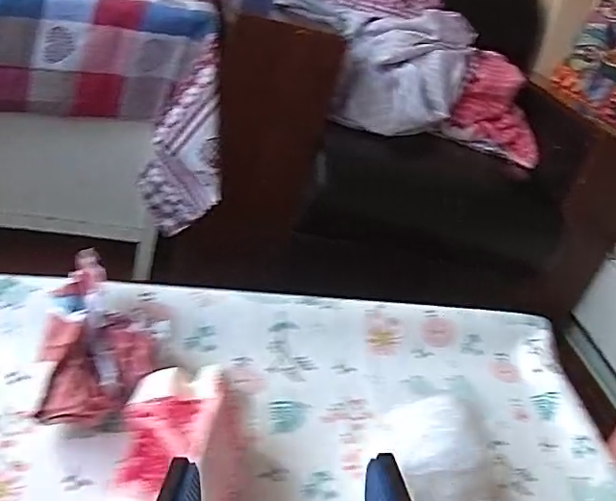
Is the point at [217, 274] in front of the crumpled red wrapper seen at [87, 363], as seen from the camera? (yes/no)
No

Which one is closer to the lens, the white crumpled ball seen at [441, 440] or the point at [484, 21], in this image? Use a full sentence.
Between the white crumpled ball seen at [441, 440] and the point at [484, 21], the lens is nearest to the white crumpled ball seen at [441, 440].

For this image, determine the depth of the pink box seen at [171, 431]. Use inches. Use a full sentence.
The camera sees the pink box seen at [171, 431] at a depth of 8.5 in.

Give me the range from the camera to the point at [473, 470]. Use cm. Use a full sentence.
The point at [473, 470] is at a depth of 25.7 cm.

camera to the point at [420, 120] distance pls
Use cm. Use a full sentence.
The estimated depth of the point at [420, 120] from the camera is 106.5 cm.

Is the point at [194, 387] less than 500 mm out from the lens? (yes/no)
Yes

